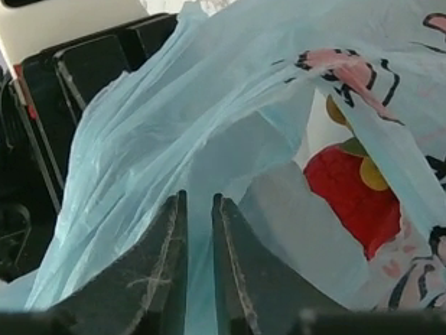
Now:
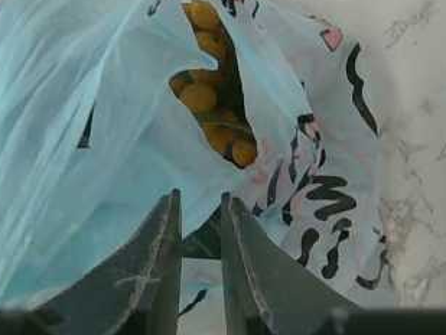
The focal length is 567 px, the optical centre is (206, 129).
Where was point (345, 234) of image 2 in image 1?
out of view
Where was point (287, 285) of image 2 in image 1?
on the gripper
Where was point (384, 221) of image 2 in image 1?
out of view
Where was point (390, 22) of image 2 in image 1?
out of view
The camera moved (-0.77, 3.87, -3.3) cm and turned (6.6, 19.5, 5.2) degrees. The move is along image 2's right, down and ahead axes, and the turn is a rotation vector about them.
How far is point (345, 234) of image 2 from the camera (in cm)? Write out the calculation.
Match in image 1: out of view, so can't triangulate
Estimated depth ≈ 23.4 cm
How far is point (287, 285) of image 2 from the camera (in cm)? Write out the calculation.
Match in image 1: it moves with the camera, so can't triangulate
Estimated depth ≈ 8.7 cm
